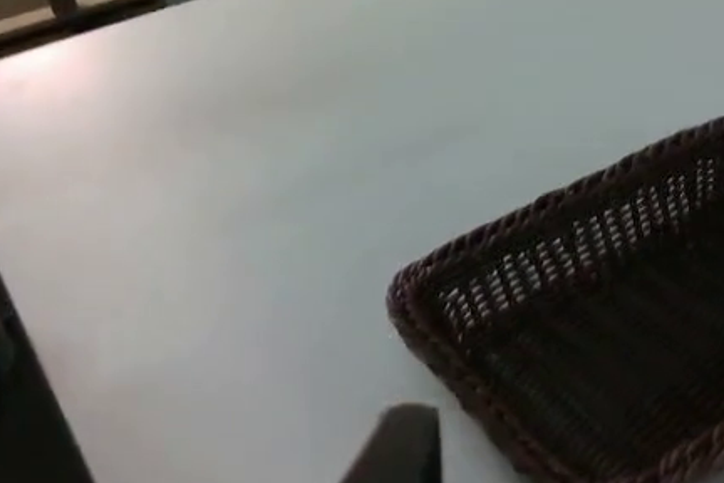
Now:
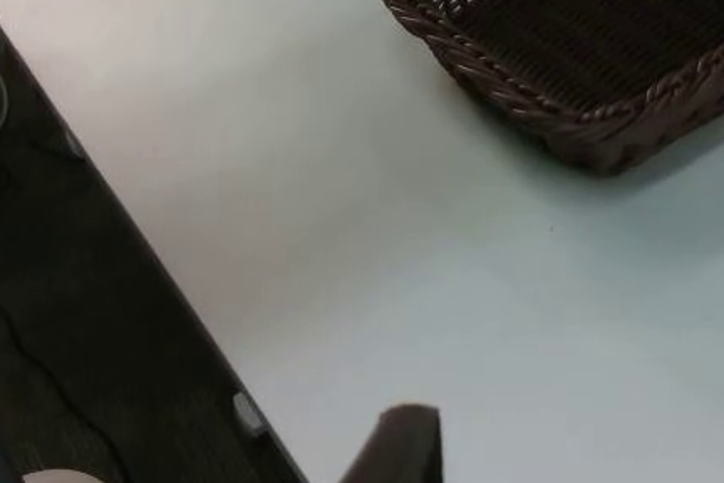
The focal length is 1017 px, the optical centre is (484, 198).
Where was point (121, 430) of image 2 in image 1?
out of view
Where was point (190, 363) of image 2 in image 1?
out of view
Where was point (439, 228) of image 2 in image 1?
out of view
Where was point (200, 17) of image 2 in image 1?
[215, 311]
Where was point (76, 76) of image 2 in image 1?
[85, 374]
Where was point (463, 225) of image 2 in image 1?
out of view
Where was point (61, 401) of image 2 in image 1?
out of view
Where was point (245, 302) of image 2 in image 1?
out of view
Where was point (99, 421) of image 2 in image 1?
out of view
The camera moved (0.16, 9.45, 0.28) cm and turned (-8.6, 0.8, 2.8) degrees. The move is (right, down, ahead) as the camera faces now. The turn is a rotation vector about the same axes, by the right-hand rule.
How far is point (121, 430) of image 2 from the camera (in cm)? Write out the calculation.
Match in image 1: out of view, so can't triangulate
Depth ≈ 126.1 cm
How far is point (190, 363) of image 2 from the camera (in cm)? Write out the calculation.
Match in image 1: out of view, so can't triangulate
Depth ≈ 132.0 cm
